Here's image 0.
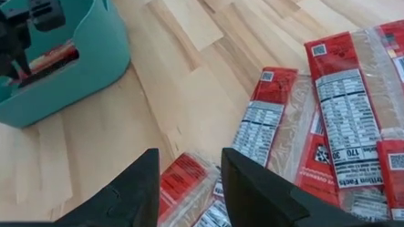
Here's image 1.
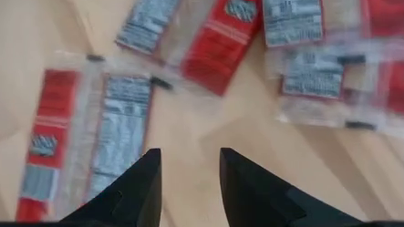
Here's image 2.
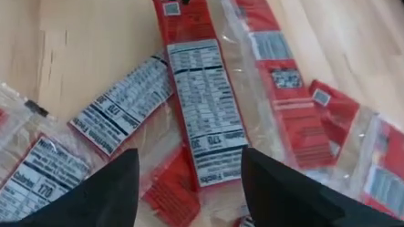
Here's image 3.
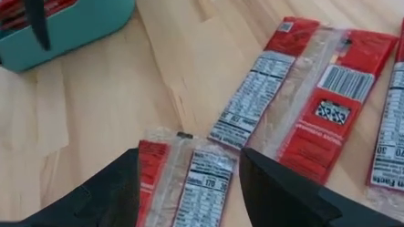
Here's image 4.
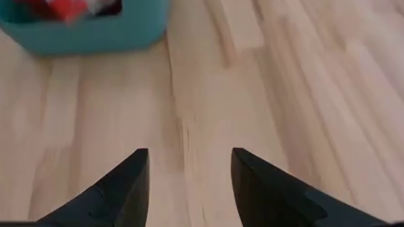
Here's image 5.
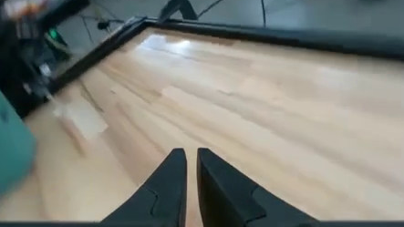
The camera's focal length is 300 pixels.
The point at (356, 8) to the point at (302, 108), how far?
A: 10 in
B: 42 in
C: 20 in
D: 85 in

D

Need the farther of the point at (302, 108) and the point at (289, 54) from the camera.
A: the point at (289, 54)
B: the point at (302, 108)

A

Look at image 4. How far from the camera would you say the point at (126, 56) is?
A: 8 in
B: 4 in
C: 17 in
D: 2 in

C

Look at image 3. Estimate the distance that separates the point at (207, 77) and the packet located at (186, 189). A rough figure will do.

5 in

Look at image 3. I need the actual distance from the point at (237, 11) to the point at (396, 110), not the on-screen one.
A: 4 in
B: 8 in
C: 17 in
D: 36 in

B

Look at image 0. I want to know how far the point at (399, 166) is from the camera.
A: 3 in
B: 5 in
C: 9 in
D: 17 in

C

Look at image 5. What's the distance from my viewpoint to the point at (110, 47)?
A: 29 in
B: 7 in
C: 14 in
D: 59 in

A

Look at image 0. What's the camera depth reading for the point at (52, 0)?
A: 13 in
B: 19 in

A

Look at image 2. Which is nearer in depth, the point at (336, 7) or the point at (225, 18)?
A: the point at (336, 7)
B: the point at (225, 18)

B

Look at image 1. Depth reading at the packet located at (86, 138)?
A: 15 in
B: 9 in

B

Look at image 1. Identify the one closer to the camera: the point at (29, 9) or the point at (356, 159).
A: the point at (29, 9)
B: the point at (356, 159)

B

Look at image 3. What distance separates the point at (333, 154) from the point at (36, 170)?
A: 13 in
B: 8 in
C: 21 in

A

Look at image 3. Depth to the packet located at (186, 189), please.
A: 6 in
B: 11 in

B

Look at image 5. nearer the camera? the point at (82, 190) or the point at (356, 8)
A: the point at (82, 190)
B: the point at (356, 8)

A

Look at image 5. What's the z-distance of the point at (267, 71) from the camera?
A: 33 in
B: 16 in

B

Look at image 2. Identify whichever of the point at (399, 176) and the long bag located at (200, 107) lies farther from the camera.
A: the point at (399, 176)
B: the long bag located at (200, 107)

A

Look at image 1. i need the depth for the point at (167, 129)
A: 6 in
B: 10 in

B

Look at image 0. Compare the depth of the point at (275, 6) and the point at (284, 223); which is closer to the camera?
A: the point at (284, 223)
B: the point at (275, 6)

A

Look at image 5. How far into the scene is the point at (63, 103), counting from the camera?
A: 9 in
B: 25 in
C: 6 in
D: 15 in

B

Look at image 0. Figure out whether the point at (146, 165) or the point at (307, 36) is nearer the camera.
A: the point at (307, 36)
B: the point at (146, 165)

B

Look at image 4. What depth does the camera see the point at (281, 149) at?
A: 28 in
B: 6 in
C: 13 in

C

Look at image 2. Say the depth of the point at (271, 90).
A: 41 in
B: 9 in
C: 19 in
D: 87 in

B

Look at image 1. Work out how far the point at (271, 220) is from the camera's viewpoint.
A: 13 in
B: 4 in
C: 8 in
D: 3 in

D

